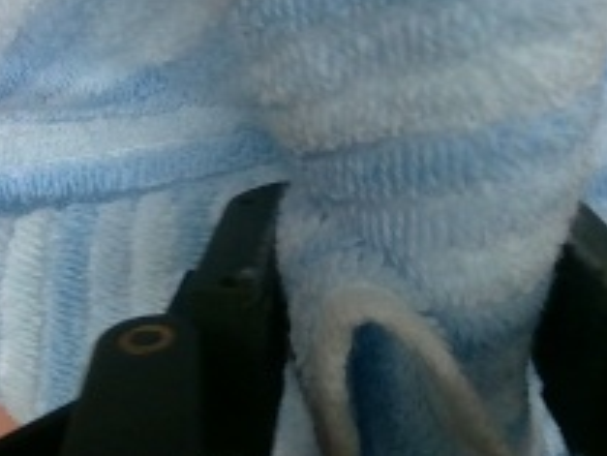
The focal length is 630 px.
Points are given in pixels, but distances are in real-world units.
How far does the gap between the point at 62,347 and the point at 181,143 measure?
38mm

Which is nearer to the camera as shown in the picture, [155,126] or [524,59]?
[524,59]

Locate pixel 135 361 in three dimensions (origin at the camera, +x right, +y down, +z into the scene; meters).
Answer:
(-0.017, 0.014, 0.066)

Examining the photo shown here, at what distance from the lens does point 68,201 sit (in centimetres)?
10.7

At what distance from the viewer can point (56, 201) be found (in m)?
0.107

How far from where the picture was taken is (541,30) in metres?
0.070

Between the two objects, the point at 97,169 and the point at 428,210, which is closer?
the point at 428,210

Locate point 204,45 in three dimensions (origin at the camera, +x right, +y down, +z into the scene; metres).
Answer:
(-0.015, -0.029, 0.099)

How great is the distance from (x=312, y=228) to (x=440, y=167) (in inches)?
0.77

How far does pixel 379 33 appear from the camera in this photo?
74 mm

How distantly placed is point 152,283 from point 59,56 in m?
0.042

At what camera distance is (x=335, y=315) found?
0.077 metres

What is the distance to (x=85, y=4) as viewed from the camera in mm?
103

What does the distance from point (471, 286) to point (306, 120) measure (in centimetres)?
2.9

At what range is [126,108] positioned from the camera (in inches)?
4.20

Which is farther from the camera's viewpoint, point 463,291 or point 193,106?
point 193,106

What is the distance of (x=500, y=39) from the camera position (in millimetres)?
70

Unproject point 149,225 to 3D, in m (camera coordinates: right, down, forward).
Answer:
(-0.025, -0.001, 0.106)

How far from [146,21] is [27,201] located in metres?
0.035

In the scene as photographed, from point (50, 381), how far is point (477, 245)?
72 mm

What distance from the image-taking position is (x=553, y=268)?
0.265ft
